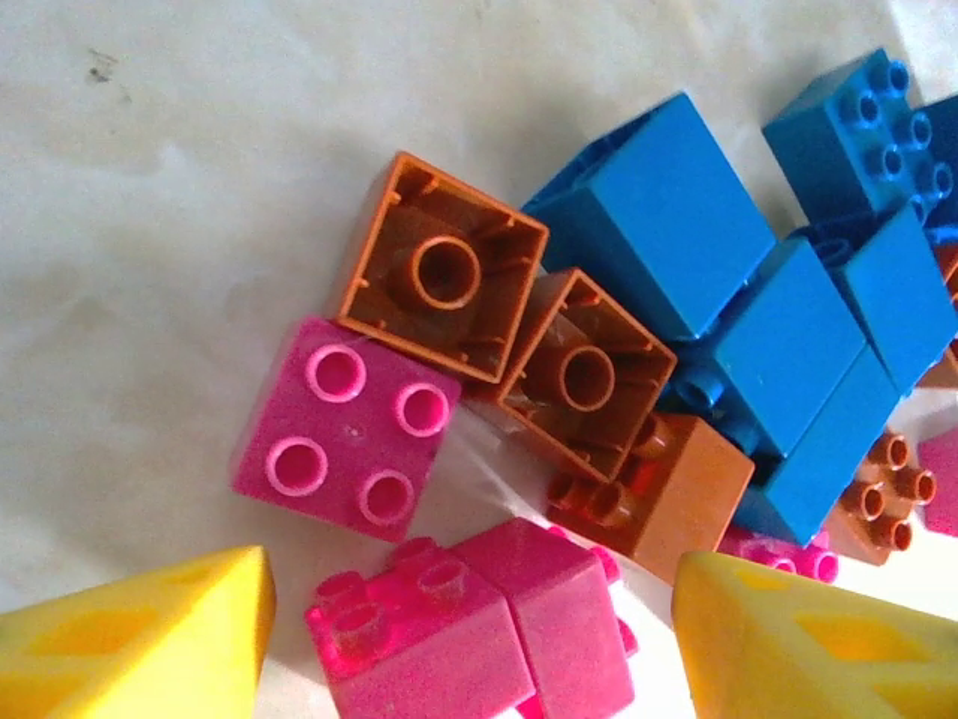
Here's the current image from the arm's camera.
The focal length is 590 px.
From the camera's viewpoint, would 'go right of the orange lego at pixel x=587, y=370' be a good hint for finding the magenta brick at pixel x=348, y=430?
no
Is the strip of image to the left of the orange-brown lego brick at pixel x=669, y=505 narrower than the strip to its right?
no
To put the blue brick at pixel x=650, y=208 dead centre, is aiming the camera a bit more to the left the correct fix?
no
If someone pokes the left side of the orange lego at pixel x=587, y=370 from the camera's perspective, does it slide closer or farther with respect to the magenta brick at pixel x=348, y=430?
farther
